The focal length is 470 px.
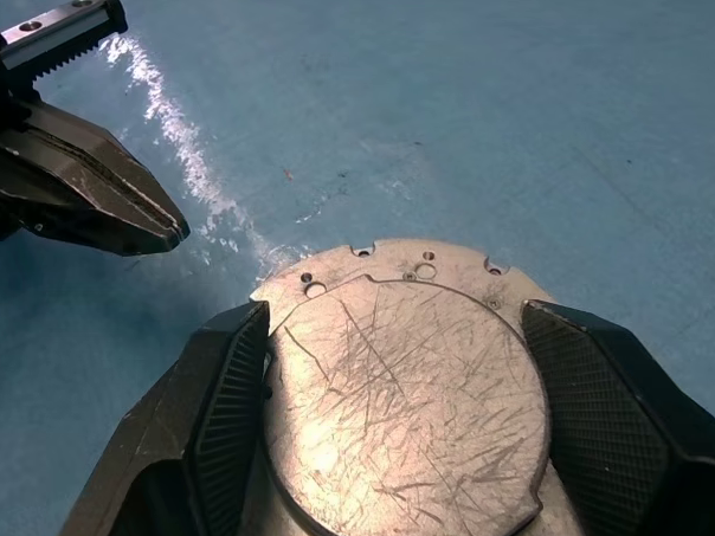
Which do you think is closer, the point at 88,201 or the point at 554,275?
the point at 88,201

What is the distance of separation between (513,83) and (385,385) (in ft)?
0.576

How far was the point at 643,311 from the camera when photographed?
0.145 m

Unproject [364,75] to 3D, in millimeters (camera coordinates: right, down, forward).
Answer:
(3, -99, 240)

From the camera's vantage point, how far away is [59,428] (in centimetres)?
14.7

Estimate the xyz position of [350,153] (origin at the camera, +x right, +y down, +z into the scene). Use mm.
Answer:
(-3, -51, 206)

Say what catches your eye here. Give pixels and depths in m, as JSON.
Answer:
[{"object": "lid", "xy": [403, 420], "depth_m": 0.089}]

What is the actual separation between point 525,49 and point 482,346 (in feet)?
0.617

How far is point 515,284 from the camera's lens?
11.4cm

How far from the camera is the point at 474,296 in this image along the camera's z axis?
4.42 inches

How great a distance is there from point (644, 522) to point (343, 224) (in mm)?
137

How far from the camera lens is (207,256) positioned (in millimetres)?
183

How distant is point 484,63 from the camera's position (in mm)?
228

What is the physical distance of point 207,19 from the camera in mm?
308

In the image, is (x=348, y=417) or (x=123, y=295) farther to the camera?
(x=123, y=295)

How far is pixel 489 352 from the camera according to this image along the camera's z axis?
97mm

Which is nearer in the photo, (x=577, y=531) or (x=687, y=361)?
(x=577, y=531)

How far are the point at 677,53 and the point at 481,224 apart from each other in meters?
0.131
